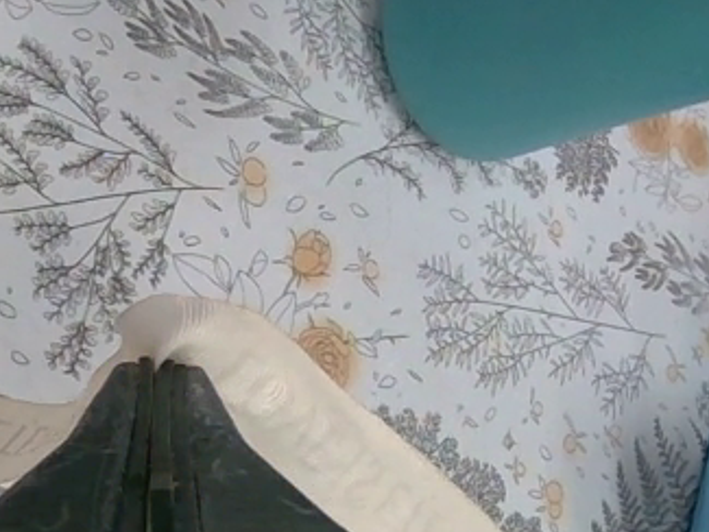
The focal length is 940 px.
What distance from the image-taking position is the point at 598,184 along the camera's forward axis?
18.75 inches

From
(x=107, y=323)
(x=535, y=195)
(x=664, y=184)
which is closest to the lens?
(x=107, y=323)

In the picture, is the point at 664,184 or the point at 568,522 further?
the point at 664,184

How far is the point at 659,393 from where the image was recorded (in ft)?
1.615

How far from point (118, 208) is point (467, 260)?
166mm

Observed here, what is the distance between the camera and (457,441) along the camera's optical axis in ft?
1.295

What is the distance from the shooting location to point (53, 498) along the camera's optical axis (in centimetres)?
8.5

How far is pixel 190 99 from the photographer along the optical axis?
0.324m

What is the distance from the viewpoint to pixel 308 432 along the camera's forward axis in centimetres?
17.6

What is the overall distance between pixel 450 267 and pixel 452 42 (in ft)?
0.309

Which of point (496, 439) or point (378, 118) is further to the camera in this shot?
point (496, 439)

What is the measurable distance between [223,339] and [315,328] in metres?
0.194

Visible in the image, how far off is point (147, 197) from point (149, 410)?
202 millimetres

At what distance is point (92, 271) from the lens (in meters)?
0.292

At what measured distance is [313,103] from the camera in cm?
36.1

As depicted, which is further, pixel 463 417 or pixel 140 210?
pixel 463 417

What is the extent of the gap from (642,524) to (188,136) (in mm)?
294

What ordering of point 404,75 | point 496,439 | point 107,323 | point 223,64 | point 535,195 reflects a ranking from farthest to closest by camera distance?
1. point 535,195
2. point 496,439
3. point 404,75
4. point 223,64
5. point 107,323

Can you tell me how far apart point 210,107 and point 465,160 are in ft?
0.408

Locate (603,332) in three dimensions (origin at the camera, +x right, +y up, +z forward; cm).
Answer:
(11.3, -3.1, 46.7)

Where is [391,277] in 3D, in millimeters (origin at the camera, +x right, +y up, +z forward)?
(13, -5, 379)

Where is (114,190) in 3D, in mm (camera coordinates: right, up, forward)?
(-79, 25, 300)

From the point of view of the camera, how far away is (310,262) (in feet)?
1.158
